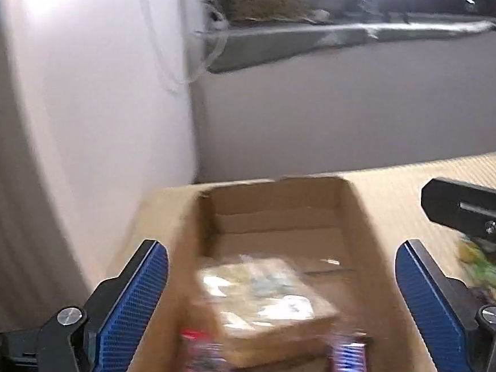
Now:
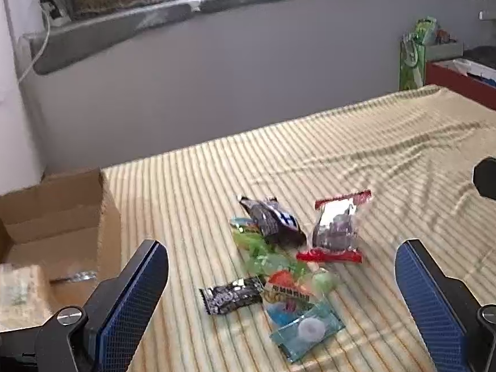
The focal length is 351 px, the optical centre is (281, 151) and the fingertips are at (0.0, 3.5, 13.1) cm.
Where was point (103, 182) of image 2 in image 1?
[349, 187]
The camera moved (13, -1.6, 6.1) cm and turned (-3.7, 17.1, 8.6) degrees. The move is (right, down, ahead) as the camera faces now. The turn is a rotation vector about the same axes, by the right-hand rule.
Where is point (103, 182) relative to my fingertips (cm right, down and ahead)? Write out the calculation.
Match in image 1: (349, 187)
Lens distortion: too large to triangulate
Depth ≈ 28.7 cm
Right of the camera ≈ -16.1 cm
Down from the camera ≈ 2.9 cm
From the fingertips = (right, down, depth) - fingertips = (-16.1, 2.9, 28.7) - (0.0, 3.5, 13.1) = (-16.1, -0.6, 15.6) cm
Between the fingers? no
